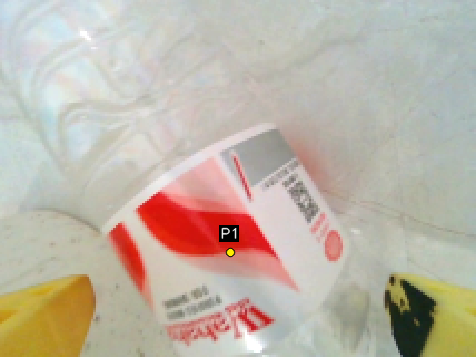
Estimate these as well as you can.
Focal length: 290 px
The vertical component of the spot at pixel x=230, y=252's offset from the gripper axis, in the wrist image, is 27 millimeters up.
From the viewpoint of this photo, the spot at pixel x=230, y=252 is 68 millimeters away.
